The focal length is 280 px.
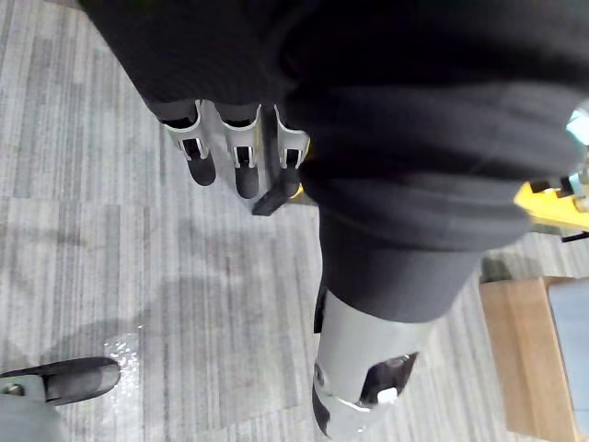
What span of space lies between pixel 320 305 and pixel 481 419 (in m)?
1.196

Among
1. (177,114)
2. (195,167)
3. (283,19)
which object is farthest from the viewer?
(195,167)

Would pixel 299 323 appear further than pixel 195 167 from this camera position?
Yes

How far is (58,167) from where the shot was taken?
55.1 cm

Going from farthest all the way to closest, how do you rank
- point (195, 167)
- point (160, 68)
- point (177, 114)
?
point (195, 167) > point (177, 114) > point (160, 68)

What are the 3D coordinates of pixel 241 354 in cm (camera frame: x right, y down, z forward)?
(-12.6, 27.0, 60.5)

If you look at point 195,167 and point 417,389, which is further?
point 417,389

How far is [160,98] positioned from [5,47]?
0.797 metres

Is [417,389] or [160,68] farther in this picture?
[417,389]

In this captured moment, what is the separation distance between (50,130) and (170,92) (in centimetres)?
68.0

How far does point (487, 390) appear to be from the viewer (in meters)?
0.979

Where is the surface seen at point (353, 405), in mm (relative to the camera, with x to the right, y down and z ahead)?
(16, 53, 83)

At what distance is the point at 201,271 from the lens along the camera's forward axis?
609mm

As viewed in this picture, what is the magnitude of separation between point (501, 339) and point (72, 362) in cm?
136.6

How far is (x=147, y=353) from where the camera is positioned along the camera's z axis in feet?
1.761

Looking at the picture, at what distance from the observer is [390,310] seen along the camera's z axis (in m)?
0.066

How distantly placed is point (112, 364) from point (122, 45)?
0.609 metres

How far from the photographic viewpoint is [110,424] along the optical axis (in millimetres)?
493

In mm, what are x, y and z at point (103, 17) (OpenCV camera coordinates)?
(-42, -46, 60)

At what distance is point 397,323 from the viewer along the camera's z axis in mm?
67

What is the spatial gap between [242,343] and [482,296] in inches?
40.81

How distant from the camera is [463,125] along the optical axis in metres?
0.047

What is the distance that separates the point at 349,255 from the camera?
0.065 m
